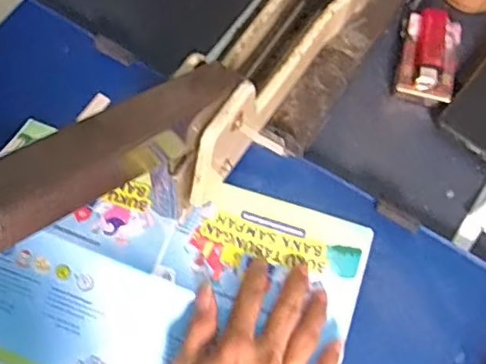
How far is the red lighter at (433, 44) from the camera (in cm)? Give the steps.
Endpoints: (435, 8), (426, 90)
Actual size ~ 7.7 cm
Size in the image = sqrt((435 - 426)**2 + (90 - 8)**2) = 82 px
Focal length ~ 560 px
Depth = focal length * actual size / size in the image = 560 * 7.7 / 82 = 52.6 cm
